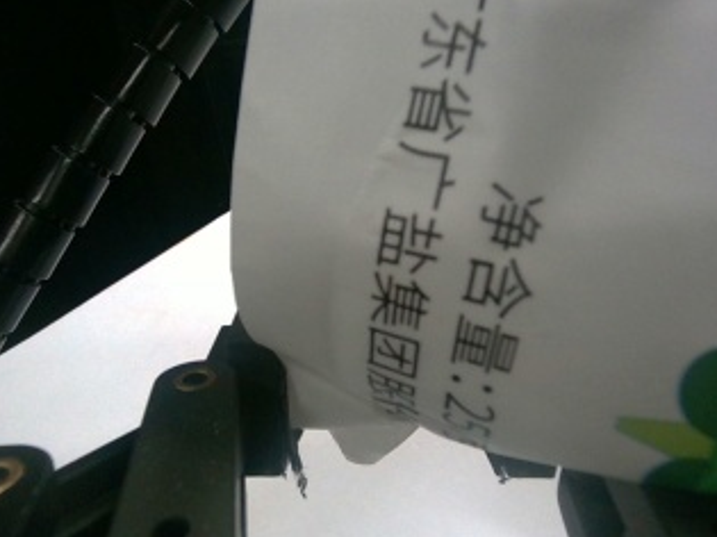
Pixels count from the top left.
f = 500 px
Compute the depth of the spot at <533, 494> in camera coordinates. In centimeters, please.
21.9 cm
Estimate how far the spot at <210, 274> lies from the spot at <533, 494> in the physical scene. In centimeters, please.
31.7 cm
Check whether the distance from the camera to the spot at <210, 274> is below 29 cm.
no
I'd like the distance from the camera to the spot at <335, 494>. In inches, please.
9.0 in
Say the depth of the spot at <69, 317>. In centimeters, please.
39.8 cm
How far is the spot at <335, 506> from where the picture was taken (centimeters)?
22.3 cm
